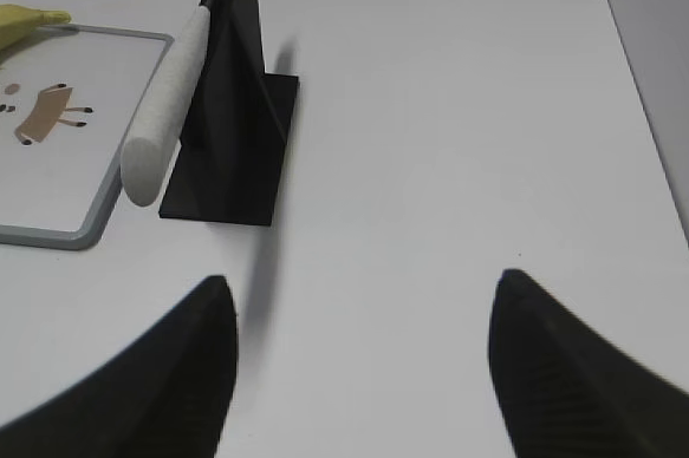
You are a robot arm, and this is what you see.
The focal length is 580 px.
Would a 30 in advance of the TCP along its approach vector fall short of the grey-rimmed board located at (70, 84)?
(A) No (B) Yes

A

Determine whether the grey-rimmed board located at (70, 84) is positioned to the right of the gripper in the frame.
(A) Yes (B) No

B

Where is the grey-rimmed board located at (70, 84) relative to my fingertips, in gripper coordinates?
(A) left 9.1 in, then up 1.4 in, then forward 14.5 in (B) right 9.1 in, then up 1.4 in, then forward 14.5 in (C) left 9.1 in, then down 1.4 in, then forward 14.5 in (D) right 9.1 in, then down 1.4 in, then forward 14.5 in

C

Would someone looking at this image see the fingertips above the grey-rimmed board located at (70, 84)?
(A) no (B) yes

A

